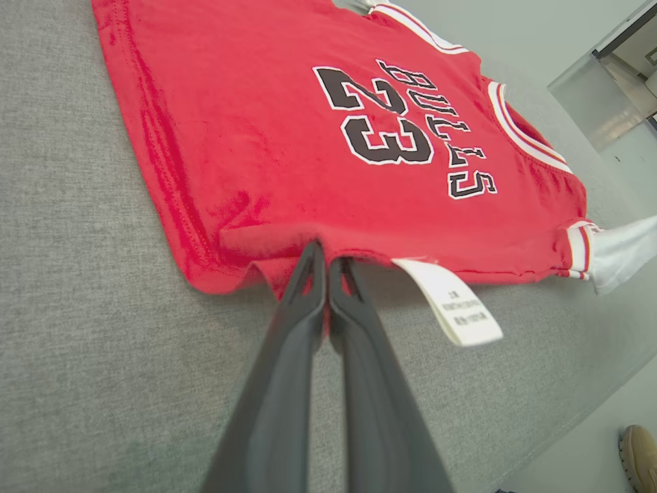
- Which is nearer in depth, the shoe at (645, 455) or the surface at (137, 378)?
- the surface at (137, 378)
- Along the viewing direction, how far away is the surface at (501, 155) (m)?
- about 0.344 metres
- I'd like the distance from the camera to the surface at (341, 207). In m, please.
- about 0.213 metres
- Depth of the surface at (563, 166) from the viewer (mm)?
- about 372 millimetres
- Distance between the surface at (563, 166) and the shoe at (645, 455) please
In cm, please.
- about 102.3 centimetres
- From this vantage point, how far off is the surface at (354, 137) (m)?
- about 0.245 metres
